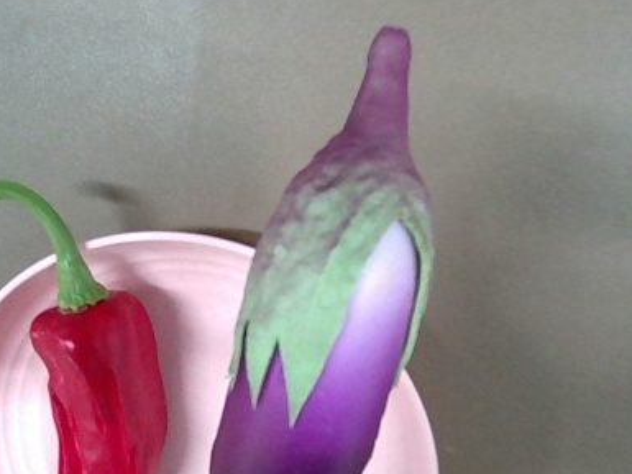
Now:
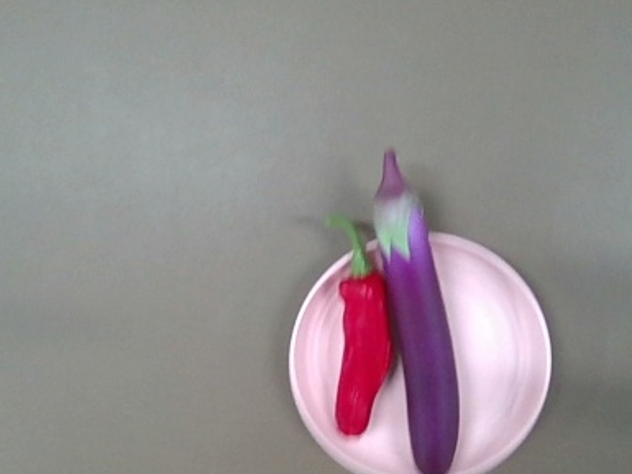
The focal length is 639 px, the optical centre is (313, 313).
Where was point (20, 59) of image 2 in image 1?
out of view
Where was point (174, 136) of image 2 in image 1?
out of view
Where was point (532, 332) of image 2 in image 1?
[409, 435]
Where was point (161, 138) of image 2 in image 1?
out of view
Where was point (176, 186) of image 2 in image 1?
out of view
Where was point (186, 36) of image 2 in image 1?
out of view
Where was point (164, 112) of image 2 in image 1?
out of view
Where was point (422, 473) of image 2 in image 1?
out of view
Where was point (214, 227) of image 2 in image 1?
out of view
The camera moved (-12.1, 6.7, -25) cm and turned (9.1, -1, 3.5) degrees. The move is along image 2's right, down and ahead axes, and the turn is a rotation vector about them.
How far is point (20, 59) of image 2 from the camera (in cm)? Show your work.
In image 1: out of view, so can't triangulate
Depth by eye ~ 51.5 cm
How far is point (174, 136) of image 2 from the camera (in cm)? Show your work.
In image 1: out of view, so can't triangulate
Depth by eye ~ 51.1 cm
